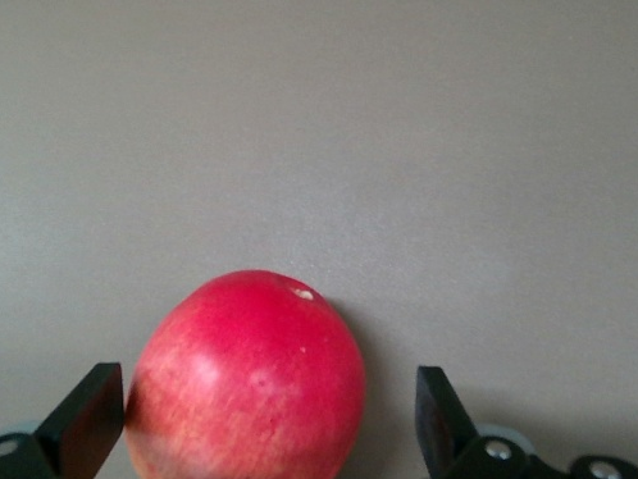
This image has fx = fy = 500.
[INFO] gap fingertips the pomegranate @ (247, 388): 0.03 metres
